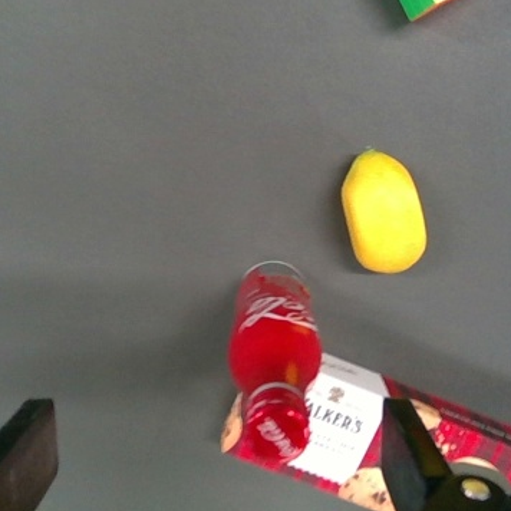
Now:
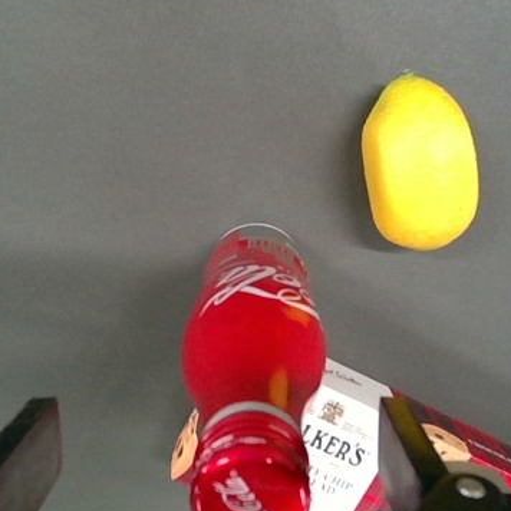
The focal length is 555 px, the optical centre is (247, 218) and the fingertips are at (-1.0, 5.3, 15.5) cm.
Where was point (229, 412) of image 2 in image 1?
[262, 389]
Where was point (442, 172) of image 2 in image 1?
[397, 220]
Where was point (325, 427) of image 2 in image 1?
[331, 406]
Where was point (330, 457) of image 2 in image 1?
[337, 427]
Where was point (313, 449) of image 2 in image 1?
[324, 423]
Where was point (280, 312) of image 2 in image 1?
[289, 328]
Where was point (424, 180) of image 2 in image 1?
[384, 226]
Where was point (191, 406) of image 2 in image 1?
[234, 396]
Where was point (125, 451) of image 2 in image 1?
[186, 434]
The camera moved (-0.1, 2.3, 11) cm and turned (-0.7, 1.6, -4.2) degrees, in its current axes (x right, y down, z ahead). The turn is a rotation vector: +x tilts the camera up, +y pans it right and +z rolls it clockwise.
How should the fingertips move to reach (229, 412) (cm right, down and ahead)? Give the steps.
Same point in image 1: (262, 389)
Lens distortion: small, but the parallax is too slight for a reliable depth
Depth ~ 13.5 cm
Right of the camera = (x - centre x) * depth / focal length = (229 - 247) * 13.5 / 555 = -0.4 cm
Down from the camera = (y - centre y) * depth / focal length = (412 - 218) * 13.5 / 555 = 4.7 cm
Offset = (right, down, depth) - fingertips = (-0.4, 4.7, 13.5) - (-1.0, 5.3, 15.5) = (0.6, -0.6, -2.0) cm
Between the fingers? yes
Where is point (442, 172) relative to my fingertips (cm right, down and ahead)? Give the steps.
Same point in image 1: (397, 220)
Lens distortion: small
With the camera's turn undone = (397, 220) rotated by (0.7, -1.6, 4.2) degrees = (380, 224)
Disparity in x = 380 - 442 = -62 px
Pixels from centre = 380 - 247 = 133 px
Depth = (focal length * move right - pixels from centre * move ahead) / disparity = (555 * (-0.1) - 133 * 11) / (-62) = (-55.5 - 1463) / (-62) = -1518.5 / (-62) = 24.5 cm
Right of the camera = (x - centre x) * depth / focal length = (442 - 247) * 24.5 / 555 = 8.6 cm
Down from the camera = (y - centre y) * depth / focal length = (172 - 218) * 24.5 / 555 = -2.0 cm
Offset = (right, down, depth) - fingertips = (8.6, -2.0, 24.5) - (-1.0, 5.3, 15.5) = (9.6, -7.3, 9.0) cm
Between the fingers? no
